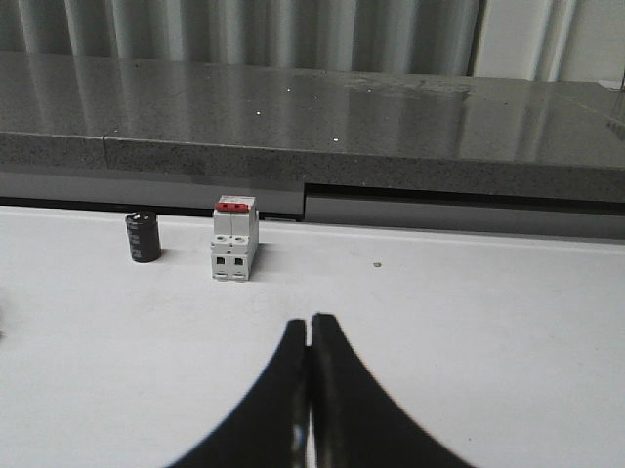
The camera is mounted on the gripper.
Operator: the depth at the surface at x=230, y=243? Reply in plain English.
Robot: 0.456 meters.
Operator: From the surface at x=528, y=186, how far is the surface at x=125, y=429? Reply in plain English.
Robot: Looks like 0.462 meters.
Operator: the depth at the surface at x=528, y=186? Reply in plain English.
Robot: 0.539 meters or so.
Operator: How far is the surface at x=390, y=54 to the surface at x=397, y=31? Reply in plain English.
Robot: Roughly 0.048 meters in a straight line.
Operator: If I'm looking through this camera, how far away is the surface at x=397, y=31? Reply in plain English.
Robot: About 1.015 meters from the camera.
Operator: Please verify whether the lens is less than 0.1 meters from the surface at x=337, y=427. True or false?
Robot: true
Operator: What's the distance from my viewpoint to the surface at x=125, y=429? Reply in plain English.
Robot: 0.314 meters.
